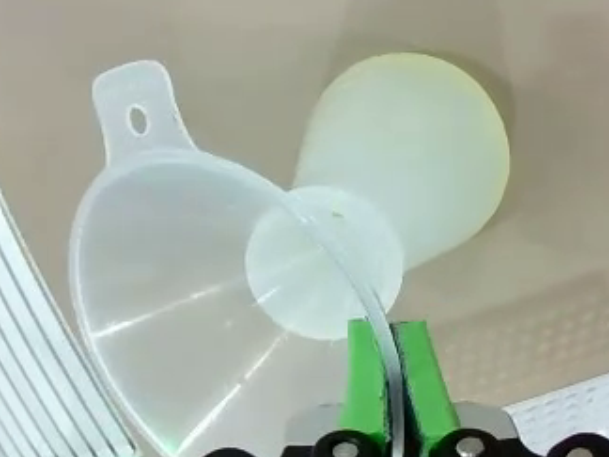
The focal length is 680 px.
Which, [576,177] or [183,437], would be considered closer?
[183,437]

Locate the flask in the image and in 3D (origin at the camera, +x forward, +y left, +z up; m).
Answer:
[420, 158], at (0.334, -0.057, 0.034)

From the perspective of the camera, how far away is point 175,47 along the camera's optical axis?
370mm

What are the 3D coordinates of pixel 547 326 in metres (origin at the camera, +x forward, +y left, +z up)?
(0.359, -0.134, -0.055)

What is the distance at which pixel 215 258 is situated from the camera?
0.595ft

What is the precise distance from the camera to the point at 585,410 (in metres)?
0.33

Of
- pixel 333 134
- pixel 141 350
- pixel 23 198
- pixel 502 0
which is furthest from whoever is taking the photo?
pixel 23 198

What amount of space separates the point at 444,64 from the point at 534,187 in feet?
0.26

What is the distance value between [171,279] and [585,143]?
23.3cm

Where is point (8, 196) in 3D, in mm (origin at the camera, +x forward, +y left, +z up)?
(440, 203, 20)

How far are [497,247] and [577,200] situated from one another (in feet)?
0.16

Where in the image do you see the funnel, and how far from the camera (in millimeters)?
(203, 281), 183 millimeters

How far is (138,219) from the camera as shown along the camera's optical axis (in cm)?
16.8

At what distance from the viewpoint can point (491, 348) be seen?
14.68 inches

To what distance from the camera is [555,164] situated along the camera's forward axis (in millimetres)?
330

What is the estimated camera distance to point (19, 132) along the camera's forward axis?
0.42 metres

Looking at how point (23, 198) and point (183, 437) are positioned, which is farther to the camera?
point (23, 198)

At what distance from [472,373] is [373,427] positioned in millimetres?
290

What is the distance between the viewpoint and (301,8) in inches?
13.48
